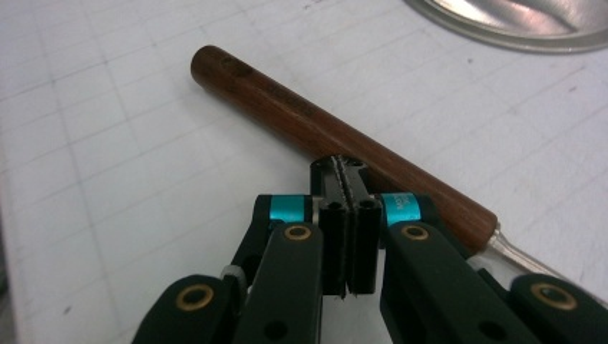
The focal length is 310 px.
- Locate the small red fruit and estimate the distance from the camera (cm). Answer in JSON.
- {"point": null, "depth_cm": null}
- Where in the image can you see the handle? Answer in JSON.
- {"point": [287, 108]}
